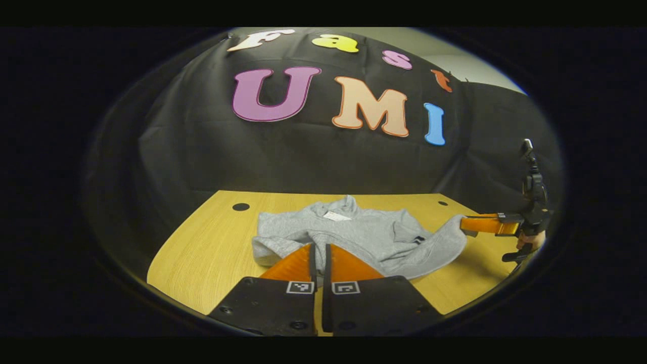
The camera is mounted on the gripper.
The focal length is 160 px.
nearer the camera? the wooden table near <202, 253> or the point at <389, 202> wooden table near <202, 253>
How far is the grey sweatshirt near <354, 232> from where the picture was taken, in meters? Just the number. 0.413
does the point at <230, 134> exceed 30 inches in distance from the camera no
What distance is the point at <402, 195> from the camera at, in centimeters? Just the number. 72.3
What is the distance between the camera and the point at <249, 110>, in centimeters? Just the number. 48.3
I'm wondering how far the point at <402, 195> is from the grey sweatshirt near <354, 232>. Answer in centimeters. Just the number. 44.3
